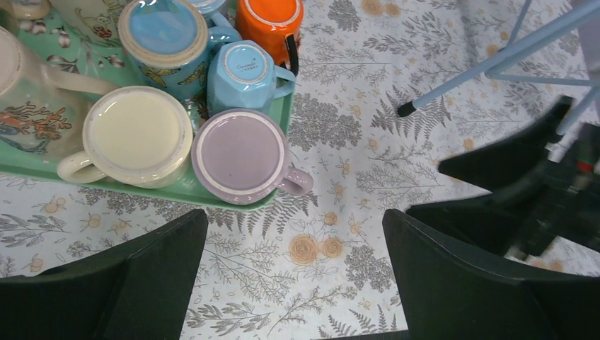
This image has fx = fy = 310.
Suppose the wrist-camera picture is spun 180 degrees. Of the lilac mug near <240, 149> or the blue mug near <169, 42>, which ends up closer to the image's bottom?
the blue mug

Reading the picture downward from its upper edge, which comes last, the blue mug near <169, 42> or the lilac mug near <240, 149>?
the lilac mug

Would a small pan to the left move the blue mug near <169, 42> closer to the edge of the picture?
no

